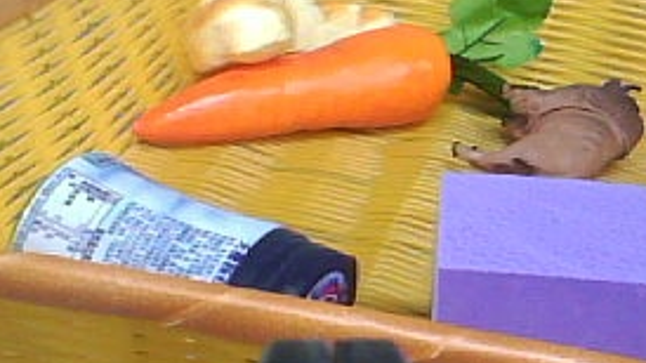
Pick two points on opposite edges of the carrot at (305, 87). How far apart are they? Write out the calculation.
True size ≈ 13.1 cm
Edge pixels: (146, 110), (452, 67)
Apparent size = √((452 - 146)² + (110 - 67)²) = 309 px
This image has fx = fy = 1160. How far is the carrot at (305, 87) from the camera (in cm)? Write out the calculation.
Distance = focal length · true size / apparent size = 1160 · 13.1 / 309 = 49.2 cm
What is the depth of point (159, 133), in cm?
44.5
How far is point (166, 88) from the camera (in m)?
0.489
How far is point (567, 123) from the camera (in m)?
0.455
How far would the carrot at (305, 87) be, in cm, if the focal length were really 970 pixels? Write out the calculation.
Distance = focal length · true size / apparent size = 970 · 13.1 / 309 = 41.1 cm
